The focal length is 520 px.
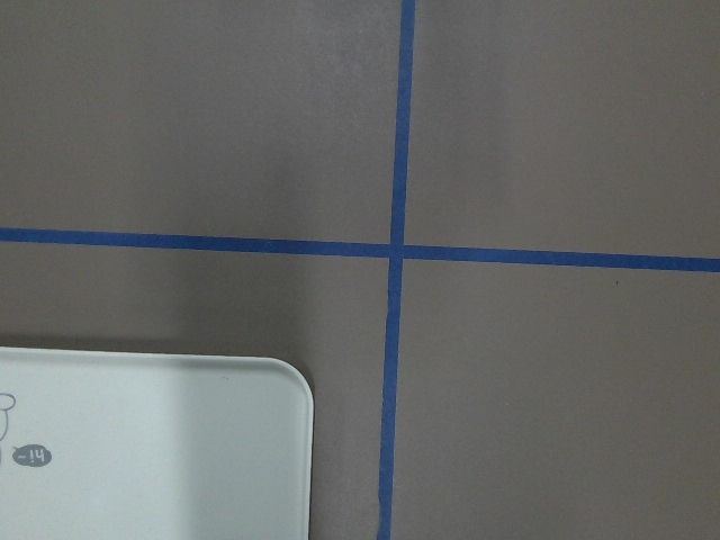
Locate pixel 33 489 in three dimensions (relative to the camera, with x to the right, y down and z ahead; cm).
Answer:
(-23.8, 16.1, 37.5)

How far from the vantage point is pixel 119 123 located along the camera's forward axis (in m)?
0.381

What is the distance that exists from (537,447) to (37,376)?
367 millimetres

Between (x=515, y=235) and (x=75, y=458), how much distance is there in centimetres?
35.9

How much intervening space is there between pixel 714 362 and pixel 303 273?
1.018ft

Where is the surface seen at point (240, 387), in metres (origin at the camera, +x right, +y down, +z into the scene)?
(-0.087, 0.087, 0.377)

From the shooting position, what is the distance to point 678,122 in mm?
383

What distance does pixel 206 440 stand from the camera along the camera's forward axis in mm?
376

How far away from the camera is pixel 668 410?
0.381 m

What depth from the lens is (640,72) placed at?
383mm

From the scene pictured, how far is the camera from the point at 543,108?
0.382 metres

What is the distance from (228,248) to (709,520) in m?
0.407

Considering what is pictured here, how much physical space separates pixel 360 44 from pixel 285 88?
0.064 m

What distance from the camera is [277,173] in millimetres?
381

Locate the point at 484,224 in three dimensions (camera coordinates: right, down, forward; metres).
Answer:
(0.091, -0.032, 0.381)

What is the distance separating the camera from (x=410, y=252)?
381 mm

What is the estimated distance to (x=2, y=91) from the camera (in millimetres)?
381

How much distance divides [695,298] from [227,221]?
349mm
